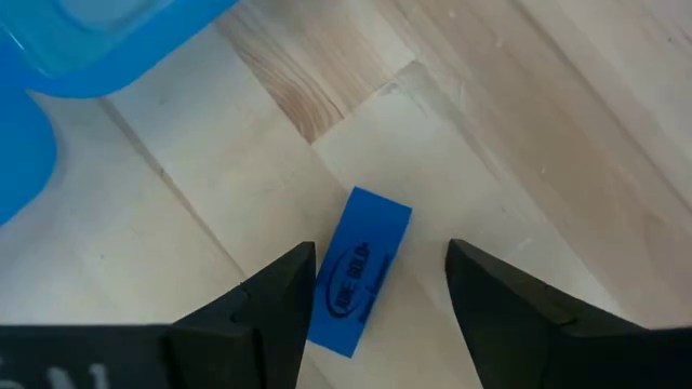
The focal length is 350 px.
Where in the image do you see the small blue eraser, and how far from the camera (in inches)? (360, 269), 4.2 inches
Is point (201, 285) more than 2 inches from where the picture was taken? yep
